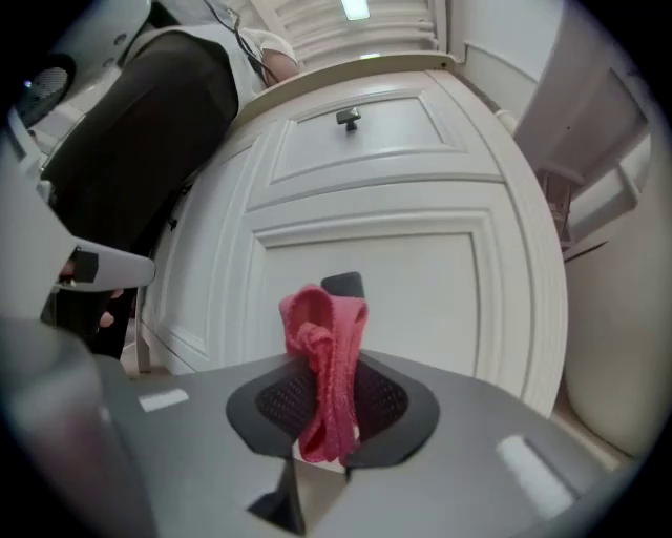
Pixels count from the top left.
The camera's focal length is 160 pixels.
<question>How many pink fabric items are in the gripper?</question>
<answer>One</answer>
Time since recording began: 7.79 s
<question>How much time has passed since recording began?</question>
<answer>7.79 s</answer>
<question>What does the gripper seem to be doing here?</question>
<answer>Holding a pink fabric item</answer>
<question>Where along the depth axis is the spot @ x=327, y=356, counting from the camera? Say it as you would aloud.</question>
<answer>seven centimetres</answer>
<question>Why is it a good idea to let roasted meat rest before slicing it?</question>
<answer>Resting helps the meat keep more of its juices when it is cut.</answer>
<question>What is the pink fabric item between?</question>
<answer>It is between the two dark pads of the gripper.</answer>
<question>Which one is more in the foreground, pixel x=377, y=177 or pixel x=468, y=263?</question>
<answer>pixel x=468, y=263</answer>
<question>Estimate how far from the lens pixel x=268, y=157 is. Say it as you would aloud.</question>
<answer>twenty centimetres</answer>
